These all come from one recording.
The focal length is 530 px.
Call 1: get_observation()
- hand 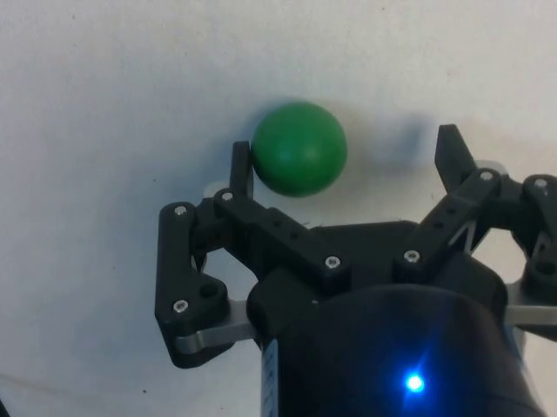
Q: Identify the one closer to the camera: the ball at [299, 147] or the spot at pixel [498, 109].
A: The ball at [299, 147].
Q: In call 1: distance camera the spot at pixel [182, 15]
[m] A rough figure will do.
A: 0.23 metres.
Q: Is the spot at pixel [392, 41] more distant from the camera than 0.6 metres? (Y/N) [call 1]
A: N.
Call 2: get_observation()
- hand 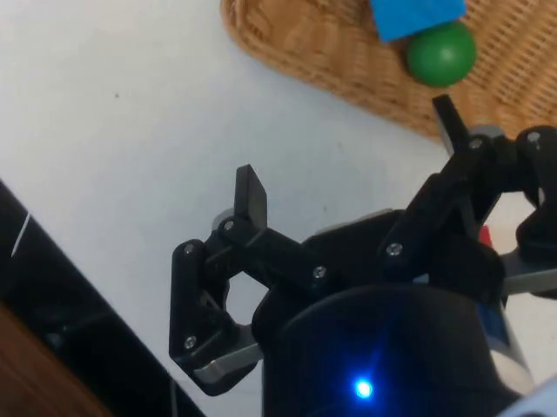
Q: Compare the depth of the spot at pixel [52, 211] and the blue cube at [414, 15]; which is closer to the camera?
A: The blue cube at [414, 15].
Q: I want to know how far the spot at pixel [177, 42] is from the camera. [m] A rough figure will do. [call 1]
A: 0.24 metres.
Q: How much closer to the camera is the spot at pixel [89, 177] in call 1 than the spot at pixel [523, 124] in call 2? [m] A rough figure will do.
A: 0.10 metres.
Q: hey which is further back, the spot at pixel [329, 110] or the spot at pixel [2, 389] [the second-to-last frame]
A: The spot at pixel [2, 389].
